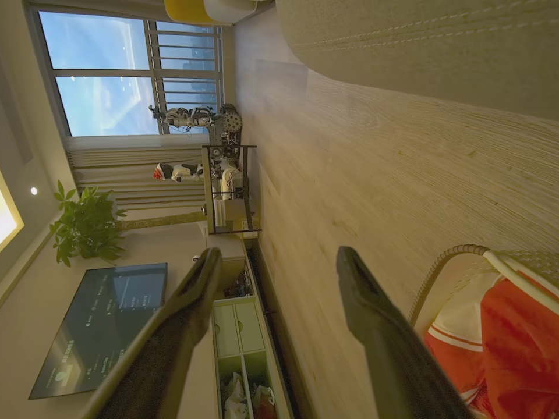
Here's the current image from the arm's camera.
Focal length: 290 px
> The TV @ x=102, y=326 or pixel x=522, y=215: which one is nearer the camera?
pixel x=522, y=215
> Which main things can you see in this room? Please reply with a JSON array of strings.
["window", "curtains", "green plant", "TV", "low cabinet with drawers", "wooden floor", "basket with red and white fabric", "gripper fingers"]
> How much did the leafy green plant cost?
Can't tell from the photo.
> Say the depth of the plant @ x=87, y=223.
around 10.2 feet
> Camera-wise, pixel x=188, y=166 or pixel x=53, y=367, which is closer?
pixel x=53, y=367
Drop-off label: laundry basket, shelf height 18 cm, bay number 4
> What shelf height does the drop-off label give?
18 cm
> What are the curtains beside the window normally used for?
Blocking light and giving privacy.
